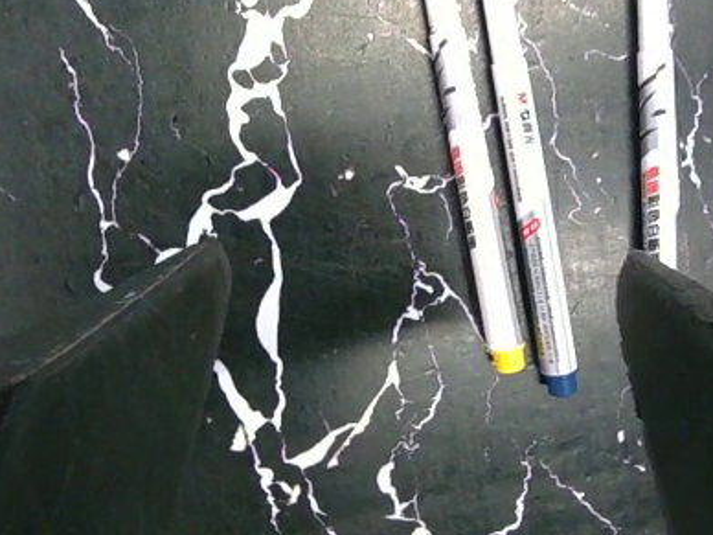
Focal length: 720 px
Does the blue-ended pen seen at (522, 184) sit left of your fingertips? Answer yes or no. no
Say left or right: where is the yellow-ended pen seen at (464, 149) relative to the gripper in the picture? right
